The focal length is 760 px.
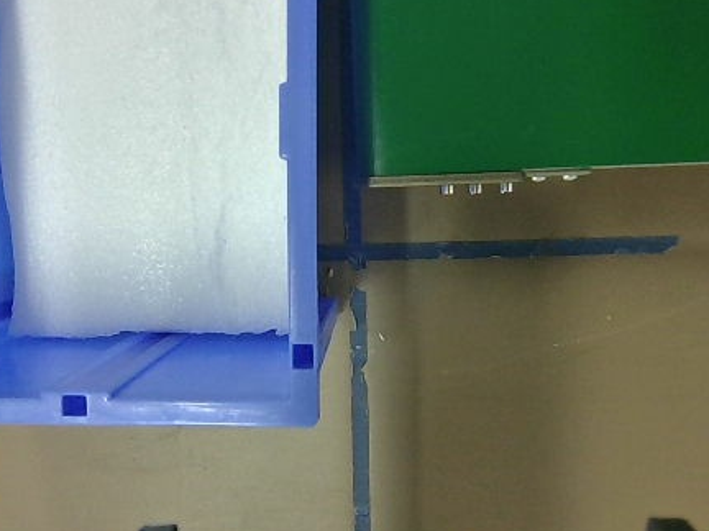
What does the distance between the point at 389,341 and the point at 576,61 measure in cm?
18.5

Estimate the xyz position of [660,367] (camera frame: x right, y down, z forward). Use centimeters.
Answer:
(17.6, 5.9, 43.8)

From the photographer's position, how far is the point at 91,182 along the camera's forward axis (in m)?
0.41

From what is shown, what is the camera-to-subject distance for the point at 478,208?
0.43 m

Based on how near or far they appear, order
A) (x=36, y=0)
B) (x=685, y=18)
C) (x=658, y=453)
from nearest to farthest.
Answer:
(x=685, y=18) < (x=36, y=0) < (x=658, y=453)

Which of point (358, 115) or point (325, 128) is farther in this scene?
point (325, 128)

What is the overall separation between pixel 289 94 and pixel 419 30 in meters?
0.09

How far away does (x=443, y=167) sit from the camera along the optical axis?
1.181 feet

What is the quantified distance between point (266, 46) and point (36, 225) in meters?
0.16

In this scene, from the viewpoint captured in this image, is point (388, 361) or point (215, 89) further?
point (388, 361)

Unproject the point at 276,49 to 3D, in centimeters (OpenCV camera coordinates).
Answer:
(-4.1, -11.4, 40.2)

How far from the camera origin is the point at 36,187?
41.2 cm

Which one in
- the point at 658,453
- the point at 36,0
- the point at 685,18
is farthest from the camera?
the point at 658,453

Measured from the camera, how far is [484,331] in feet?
1.44

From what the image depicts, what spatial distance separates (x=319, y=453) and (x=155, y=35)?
0.833ft

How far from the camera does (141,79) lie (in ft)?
1.33

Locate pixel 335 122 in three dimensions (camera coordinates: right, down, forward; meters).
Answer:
(-0.011, -0.081, 0.426)

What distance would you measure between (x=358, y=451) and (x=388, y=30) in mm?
240

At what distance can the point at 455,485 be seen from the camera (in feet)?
1.48

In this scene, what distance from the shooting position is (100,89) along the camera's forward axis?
0.41 m

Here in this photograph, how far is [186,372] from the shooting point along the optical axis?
35.4 centimetres

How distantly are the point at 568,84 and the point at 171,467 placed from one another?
310 millimetres

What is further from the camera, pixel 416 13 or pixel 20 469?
pixel 20 469
